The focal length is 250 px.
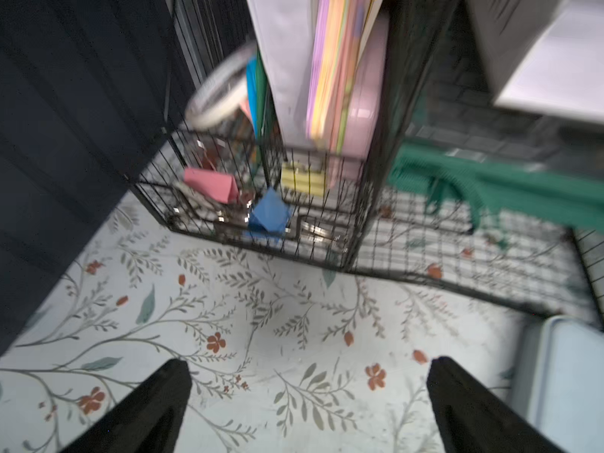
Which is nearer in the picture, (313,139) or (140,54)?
(313,139)

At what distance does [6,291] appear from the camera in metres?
0.215

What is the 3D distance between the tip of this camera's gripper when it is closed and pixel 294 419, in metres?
0.118

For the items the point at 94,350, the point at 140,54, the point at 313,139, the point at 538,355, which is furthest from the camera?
the point at 140,54

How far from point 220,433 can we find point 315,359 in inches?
3.17

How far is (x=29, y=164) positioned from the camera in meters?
0.219

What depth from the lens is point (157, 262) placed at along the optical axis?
0.246 m

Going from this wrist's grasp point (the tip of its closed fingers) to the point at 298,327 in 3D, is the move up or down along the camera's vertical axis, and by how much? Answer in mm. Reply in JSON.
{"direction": "down", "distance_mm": 30}

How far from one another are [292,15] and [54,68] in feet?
0.741

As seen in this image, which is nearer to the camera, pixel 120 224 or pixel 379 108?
pixel 379 108

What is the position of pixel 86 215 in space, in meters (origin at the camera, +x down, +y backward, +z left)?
(-0.011, -0.266, 0.224)

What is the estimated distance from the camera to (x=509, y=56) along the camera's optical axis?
11.2 cm

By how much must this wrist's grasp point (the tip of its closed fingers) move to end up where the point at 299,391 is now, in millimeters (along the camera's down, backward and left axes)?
(66, -96, 3)

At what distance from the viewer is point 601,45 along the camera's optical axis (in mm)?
97

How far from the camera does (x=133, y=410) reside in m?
0.069

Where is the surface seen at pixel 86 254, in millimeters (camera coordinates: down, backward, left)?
(25, -253, 213)

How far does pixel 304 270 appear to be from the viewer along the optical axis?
9.47 inches

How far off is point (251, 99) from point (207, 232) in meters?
0.128

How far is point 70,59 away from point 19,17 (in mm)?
39

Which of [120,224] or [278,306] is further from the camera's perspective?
[120,224]

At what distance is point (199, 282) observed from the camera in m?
0.236

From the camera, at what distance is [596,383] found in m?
0.174

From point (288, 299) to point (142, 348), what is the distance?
0.403ft

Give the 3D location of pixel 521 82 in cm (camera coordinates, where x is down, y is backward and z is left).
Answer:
(-6.0, -11.1, -9.7)

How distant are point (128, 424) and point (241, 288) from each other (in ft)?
0.547

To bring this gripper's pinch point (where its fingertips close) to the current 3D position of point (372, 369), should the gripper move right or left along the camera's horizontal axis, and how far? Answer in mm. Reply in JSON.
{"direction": "right", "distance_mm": 54}

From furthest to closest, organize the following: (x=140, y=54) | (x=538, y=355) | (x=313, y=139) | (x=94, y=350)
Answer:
(x=140, y=54), (x=94, y=350), (x=538, y=355), (x=313, y=139)
